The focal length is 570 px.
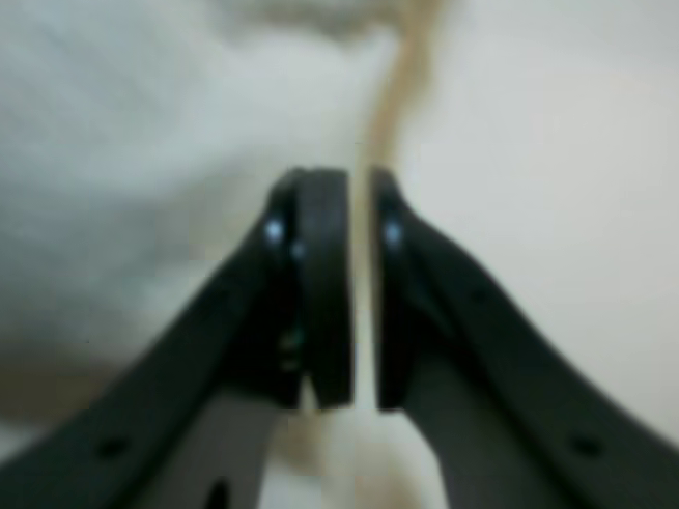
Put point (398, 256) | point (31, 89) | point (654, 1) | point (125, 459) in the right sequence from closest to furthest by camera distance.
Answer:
point (125, 459) < point (398, 256) < point (31, 89) < point (654, 1)

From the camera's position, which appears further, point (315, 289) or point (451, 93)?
point (451, 93)

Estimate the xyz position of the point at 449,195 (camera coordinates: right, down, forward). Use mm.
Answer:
(41, -22, 212)

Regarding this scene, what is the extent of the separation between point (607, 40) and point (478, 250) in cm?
10.4

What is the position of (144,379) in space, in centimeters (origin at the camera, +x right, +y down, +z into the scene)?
(-2.4, 1.5, 7.0)

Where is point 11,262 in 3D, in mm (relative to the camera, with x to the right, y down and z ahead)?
(-95, 2, 168)

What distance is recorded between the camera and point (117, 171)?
0.549ft

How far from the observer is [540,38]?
0.22 meters

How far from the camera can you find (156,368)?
0.07 meters

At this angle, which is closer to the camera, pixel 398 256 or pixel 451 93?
pixel 398 256

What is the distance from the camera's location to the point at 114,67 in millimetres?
176

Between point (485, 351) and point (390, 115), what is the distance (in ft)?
0.50

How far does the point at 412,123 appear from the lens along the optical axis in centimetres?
21.1

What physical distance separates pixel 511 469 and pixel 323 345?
0.04 metres

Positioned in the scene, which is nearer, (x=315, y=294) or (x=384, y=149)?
(x=315, y=294)

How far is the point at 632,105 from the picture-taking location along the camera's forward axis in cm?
22.8

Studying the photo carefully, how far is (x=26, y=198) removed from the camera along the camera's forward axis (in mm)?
168

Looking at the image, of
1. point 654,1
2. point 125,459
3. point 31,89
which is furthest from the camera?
point 654,1

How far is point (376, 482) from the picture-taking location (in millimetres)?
199

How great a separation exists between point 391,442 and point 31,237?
0.13 metres

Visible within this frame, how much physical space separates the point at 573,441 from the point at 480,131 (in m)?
0.17

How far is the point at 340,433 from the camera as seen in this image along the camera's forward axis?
7.80 inches

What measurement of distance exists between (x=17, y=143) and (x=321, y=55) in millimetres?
97
